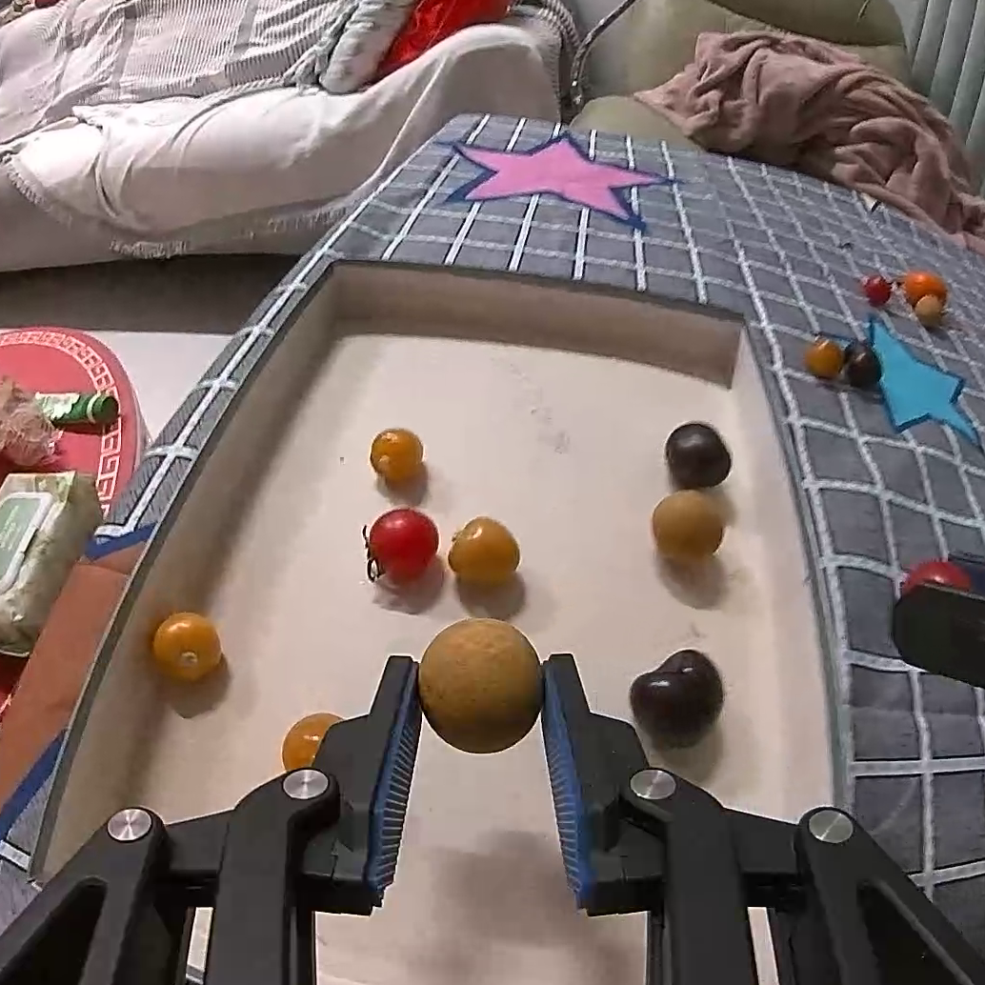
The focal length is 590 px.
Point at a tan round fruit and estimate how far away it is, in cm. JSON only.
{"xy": [477, 676], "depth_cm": 10.8}
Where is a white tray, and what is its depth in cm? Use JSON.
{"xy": [541, 396], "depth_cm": 25.4}
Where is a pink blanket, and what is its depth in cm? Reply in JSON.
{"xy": [785, 100], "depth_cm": 68.9}
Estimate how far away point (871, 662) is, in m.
0.183
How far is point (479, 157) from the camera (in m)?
0.460
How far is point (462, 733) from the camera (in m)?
0.109
